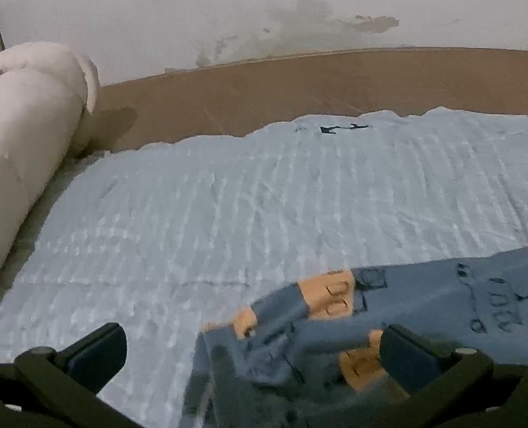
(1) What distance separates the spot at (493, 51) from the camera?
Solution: 101.9 centimeters
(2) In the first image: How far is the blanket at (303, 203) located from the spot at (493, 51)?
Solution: 104.7 centimeters
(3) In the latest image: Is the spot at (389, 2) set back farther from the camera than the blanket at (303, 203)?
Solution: yep
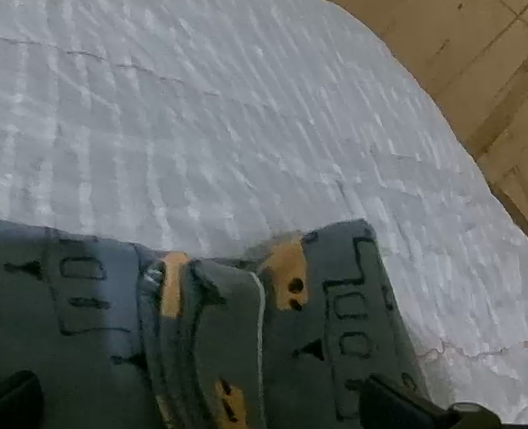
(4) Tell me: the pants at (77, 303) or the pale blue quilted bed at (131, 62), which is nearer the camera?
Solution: the pants
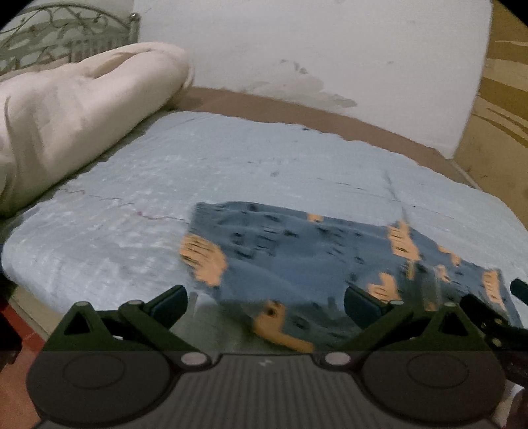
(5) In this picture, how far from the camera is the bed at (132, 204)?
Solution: 28.0 centimeters
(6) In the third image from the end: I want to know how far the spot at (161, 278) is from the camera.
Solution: 35.0 centimeters
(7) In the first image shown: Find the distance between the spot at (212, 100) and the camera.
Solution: 93.3 centimeters
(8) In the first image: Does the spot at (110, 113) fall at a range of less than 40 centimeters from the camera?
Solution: nope
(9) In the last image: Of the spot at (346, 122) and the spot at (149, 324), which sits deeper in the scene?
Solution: the spot at (346, 122)
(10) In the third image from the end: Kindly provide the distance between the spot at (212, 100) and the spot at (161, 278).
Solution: 67.4 centimeters
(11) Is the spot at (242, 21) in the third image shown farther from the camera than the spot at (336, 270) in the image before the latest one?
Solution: yep
